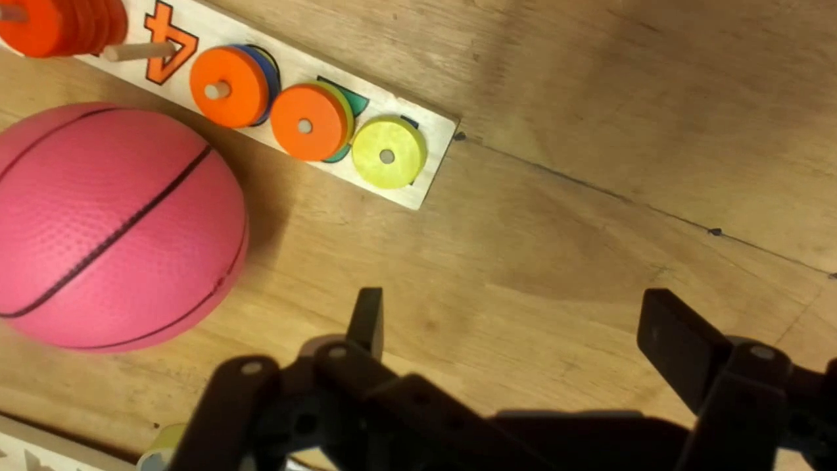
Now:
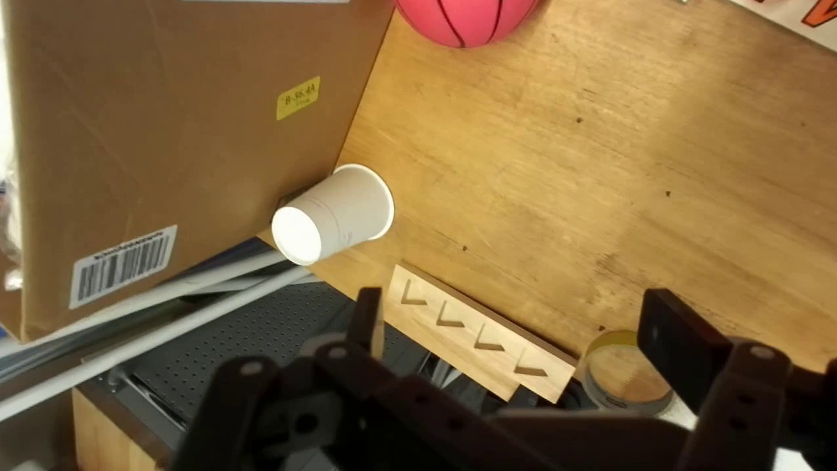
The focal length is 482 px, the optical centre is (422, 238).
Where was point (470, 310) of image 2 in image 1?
[6, 437]
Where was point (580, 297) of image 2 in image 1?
[121, 396]
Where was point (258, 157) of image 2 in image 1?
out of view
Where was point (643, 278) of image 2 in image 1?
[165, 367]
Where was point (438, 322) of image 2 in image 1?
out of view
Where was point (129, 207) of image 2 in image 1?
out of view
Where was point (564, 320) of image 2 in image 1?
[118, 424]
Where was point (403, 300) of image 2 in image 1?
out of view
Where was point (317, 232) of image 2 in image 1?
out of view
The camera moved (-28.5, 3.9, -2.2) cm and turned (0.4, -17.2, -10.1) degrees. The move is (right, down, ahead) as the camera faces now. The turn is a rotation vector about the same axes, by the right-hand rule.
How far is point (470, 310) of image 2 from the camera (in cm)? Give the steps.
Match in image 1: (6, 437)
Lens distortion: small
Corrected for the turn = (6, 437) rotated by (-0.4, 17.2, 10.1) degrees = (189, 353)
Shift in x = 189 - 470 = -281 px
Pixels from centre = 189 - 422 = -233 px
Depth = (focal length * move right - pixels from centre * move ahead) / shift = (482 * (-28.5) - (-233) * (-2.2)) / (-281) = (-13737 - 512.6) / (-281) = -14249.6 / (-281) = 50.7 cm
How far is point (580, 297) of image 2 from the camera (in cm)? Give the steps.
Match in image 1: (121, 396)
Lens distortion: small
Corrected for the turn = (121, 396) rotated by (-0.4, 17.2, 10.1) degrees = (275, 343)
Shift in x = 275 - 580 = -305 px
Pixels from centre = 275 - 422 = -147 px
Depth = (focal length * move right - pixels from centre * move ahead) / shift = (482 * (-28.5) - (-147) * (-2.2)) / (-305) = (-13737 - 323.4) / (-305) = -14060.4 / (-305) = 46.1 cm
